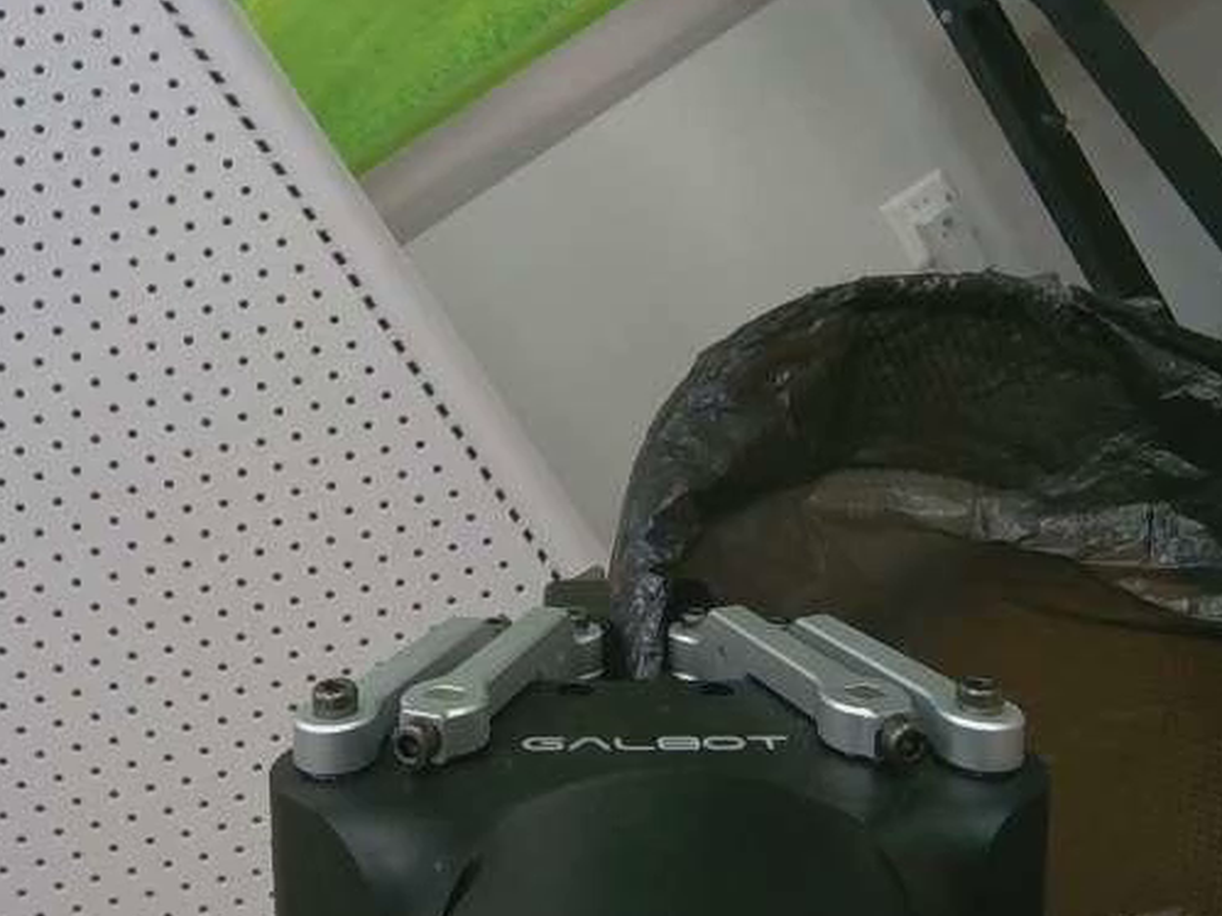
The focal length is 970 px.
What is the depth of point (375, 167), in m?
1.006
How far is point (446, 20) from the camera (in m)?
1.003
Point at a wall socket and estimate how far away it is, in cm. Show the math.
Position in the image: (931, 229)
Endpoints: (904, 249), (967, 216)
Apparent size = √((967 − 904)² + (249 − 216)²) = 71 px
Physical size ≈ 7.3 cm
Distance from the camera = focal length × physical size ÷ apparent size = 970 × 7.3 ÷ 71 = 99.7 cm
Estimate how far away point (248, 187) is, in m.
0.493
